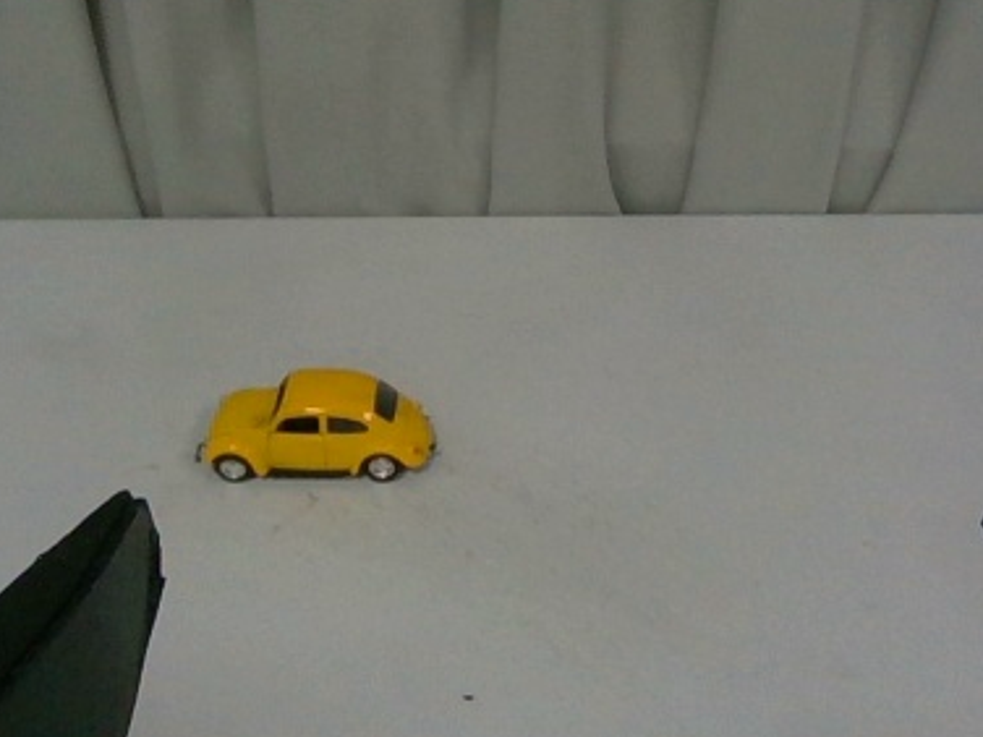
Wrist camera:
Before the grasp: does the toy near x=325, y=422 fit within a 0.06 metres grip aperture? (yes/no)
yes
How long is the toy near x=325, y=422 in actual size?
0.100 metres
